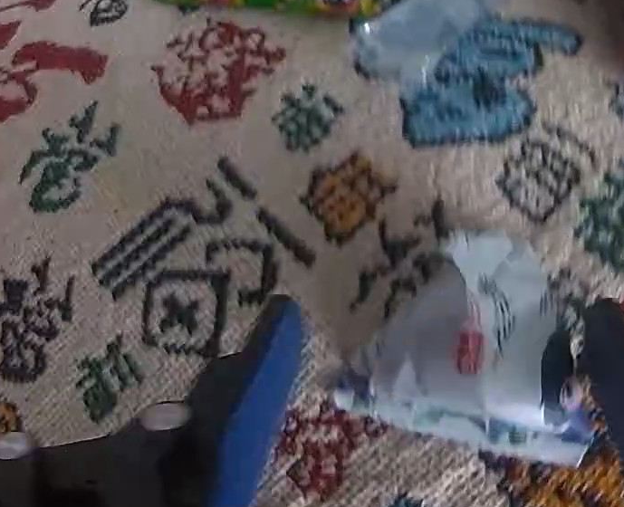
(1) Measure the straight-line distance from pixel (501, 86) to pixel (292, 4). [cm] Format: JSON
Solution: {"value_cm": 8.2}
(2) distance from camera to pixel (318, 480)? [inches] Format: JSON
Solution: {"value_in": 5.4}
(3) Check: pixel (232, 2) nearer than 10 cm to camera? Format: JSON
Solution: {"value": false}
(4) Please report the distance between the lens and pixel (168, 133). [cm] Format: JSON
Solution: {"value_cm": 19.1}
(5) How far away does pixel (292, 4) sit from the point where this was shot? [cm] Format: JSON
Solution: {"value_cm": 19.0}
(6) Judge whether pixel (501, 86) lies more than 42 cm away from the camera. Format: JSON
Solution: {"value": false}
